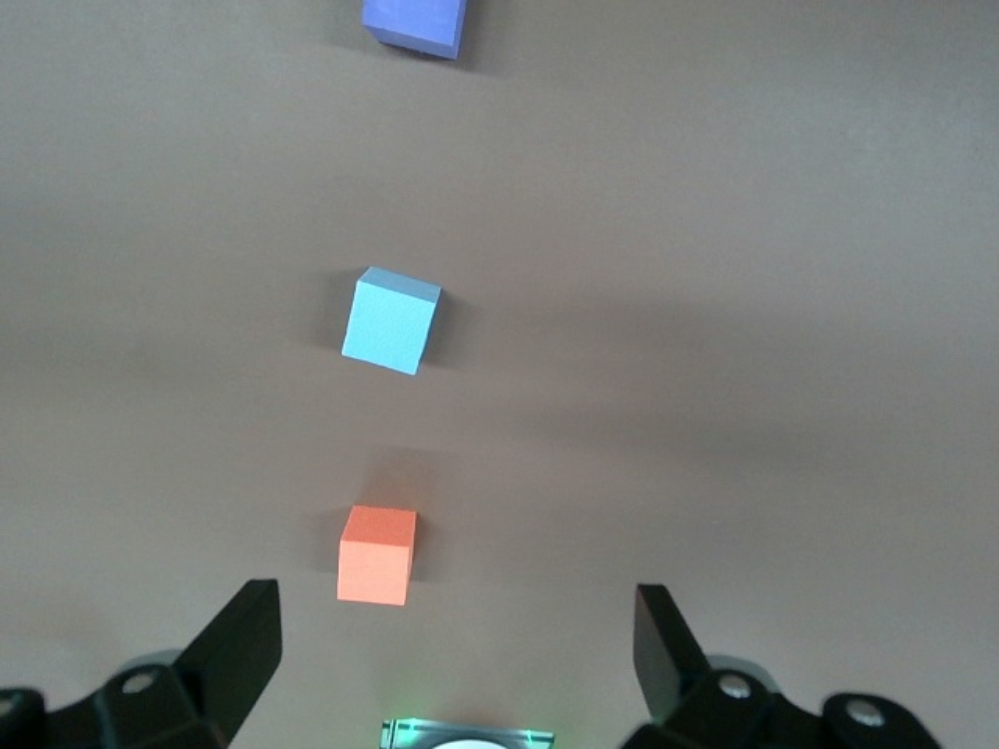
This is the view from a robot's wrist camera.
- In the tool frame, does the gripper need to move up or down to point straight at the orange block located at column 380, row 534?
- down
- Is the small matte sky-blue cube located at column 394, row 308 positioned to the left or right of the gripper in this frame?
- left
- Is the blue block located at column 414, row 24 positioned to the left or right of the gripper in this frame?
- left
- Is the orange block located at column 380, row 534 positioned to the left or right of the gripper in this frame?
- left
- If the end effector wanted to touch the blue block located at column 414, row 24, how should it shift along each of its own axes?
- left: 4 cm, then up: 26 cm, then forward: 25 cm
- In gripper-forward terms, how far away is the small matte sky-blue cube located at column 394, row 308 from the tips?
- 29 cm
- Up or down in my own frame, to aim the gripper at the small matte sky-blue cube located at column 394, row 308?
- up
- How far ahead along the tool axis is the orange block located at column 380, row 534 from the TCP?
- 36 cm
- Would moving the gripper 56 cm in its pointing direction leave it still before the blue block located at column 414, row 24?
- no
